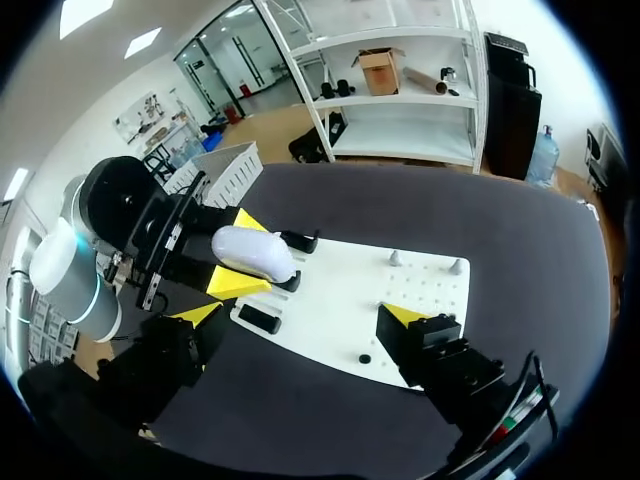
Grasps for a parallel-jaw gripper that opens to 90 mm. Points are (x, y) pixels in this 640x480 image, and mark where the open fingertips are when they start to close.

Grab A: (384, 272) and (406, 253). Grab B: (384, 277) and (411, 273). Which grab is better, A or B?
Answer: A

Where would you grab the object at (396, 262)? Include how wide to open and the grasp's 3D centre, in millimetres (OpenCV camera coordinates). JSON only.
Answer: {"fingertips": [[382, 264], [408, 259]], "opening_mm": 33, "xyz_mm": [106, 34, 237]}

